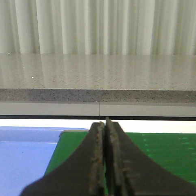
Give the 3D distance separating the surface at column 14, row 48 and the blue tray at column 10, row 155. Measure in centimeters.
about 88.1 cm
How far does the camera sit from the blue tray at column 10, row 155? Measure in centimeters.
about 44.5 cm
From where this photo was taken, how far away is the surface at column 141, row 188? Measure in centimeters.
about 5.9 cm
